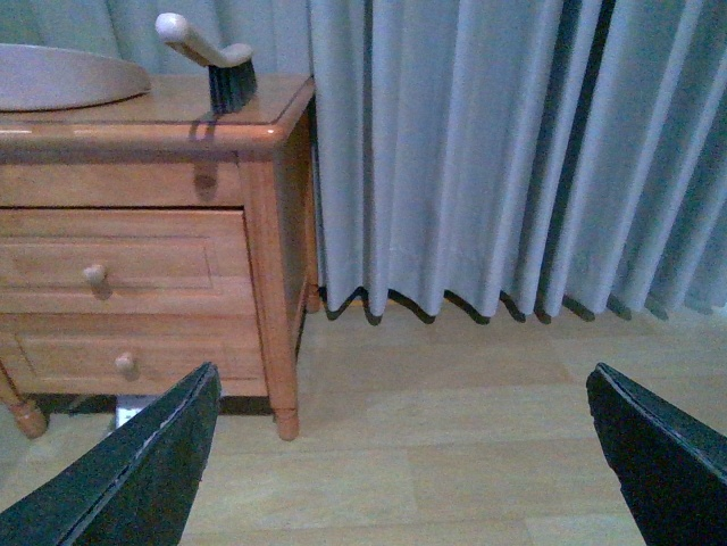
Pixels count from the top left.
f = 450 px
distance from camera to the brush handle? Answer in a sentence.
It's roughly 408 millimetres from the lens.
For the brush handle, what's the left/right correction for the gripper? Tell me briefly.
Around 181 millimetres to the left.
